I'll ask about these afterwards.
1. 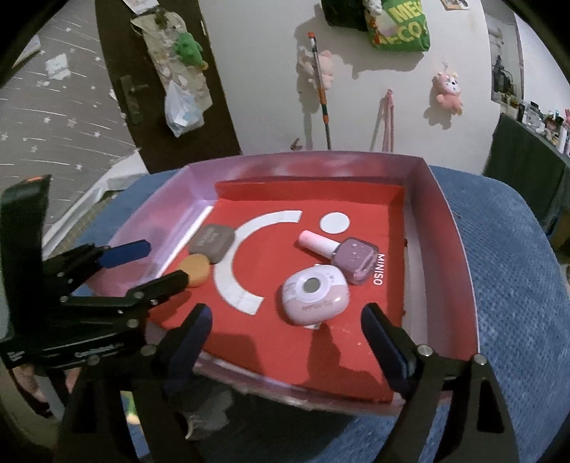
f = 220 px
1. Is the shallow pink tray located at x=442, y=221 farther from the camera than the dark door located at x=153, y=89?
No
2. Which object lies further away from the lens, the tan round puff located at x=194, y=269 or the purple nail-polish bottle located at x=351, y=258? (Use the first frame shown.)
Probably the tan round puff.
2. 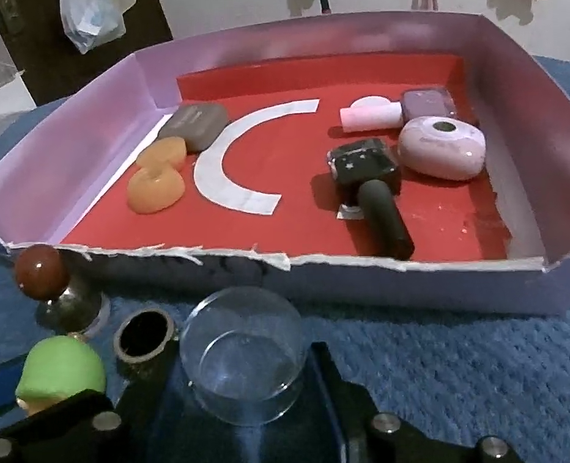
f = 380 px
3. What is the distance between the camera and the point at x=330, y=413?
Looks like 84 millimeters.
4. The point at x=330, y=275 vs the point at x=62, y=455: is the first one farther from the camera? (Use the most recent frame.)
Yes
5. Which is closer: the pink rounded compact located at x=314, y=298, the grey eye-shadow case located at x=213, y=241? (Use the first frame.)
The pink rounded compact is the nearer one.
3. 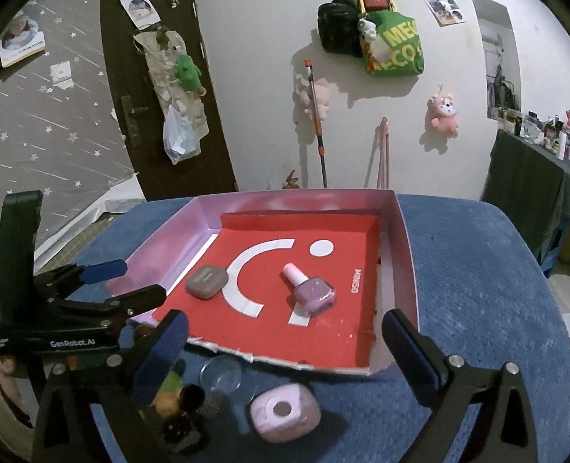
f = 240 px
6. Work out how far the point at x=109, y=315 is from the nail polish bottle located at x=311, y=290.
183 millimeters
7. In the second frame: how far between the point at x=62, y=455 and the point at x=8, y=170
Looks like 220 millimeters.
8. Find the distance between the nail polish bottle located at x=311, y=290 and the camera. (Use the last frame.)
Its depth is about 231 millimeters.
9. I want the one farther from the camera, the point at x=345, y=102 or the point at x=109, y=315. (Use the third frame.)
That would be the point at x=345, y=102.
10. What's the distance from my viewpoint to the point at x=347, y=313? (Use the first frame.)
It's 164 millimeters away.
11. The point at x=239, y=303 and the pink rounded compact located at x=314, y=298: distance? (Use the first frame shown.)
approx 75 millimeters
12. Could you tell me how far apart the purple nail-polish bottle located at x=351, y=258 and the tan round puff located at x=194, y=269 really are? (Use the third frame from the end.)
It's about 151 millimeters.
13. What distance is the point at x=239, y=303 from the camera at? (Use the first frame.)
Looks like 191 millimeters.
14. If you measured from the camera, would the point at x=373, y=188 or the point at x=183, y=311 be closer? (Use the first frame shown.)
The point at x=183, y=311 is nearer the lens.
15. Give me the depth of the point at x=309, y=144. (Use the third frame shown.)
Roughly 1414 millimeters.
